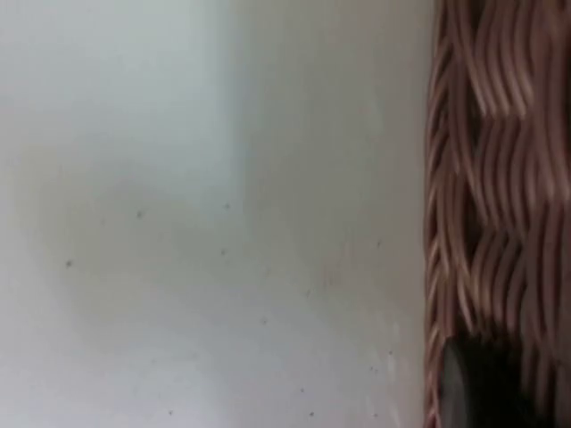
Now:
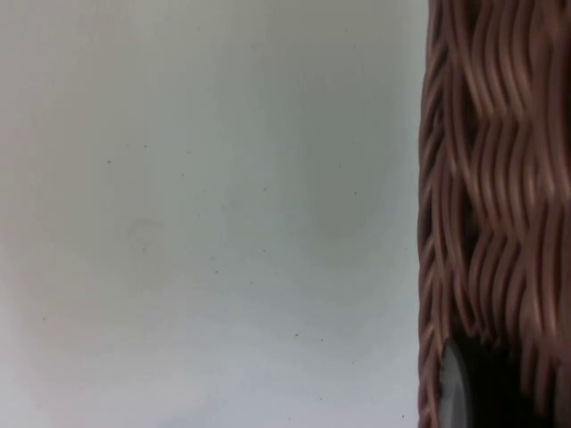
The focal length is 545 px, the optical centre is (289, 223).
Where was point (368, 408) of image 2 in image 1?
out of view
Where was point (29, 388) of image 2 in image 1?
out of view
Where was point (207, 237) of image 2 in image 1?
[296, 351]
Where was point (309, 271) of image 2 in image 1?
hidden
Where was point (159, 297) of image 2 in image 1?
out of view
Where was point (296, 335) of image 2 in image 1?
out of view
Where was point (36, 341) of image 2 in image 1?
out of view
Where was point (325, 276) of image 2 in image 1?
hidden
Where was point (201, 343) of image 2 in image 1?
out of view
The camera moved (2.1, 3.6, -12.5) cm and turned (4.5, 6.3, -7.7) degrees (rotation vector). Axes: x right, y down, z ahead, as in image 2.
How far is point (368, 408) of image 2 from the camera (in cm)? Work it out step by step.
Same point in image 1: out of view, so can't triangulate
Depth: about 31.5 cm
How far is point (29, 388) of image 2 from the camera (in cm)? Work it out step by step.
Same point in image 1: out of view, so can't triangulate
Depth: about 23.0 cm
